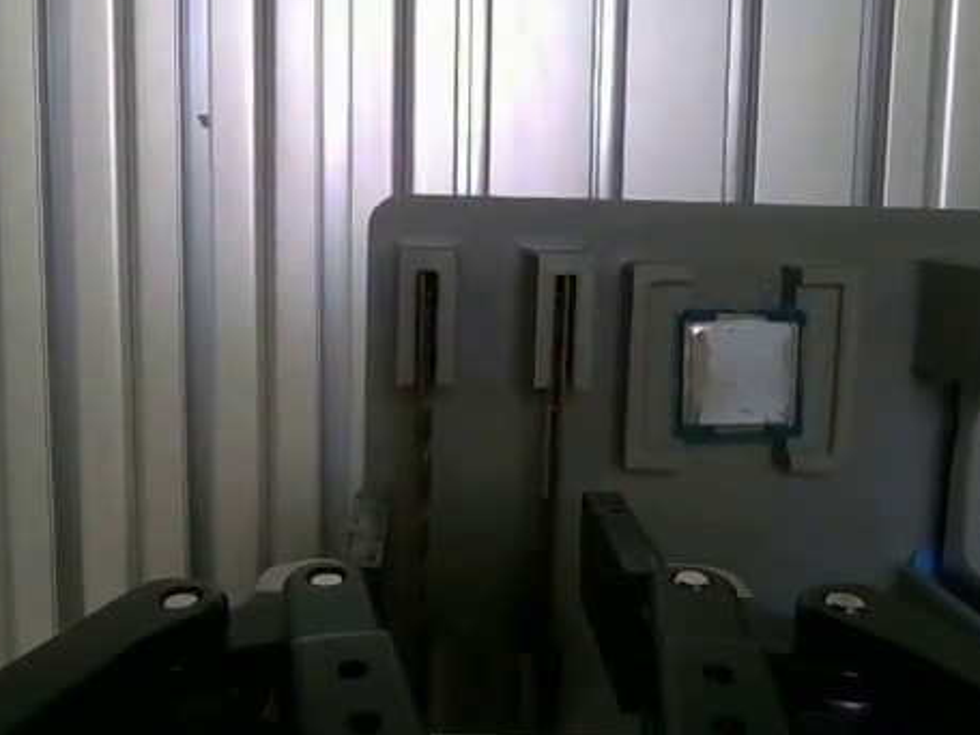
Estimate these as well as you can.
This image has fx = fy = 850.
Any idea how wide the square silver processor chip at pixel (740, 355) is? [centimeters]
3.2
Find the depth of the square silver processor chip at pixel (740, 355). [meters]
0.233
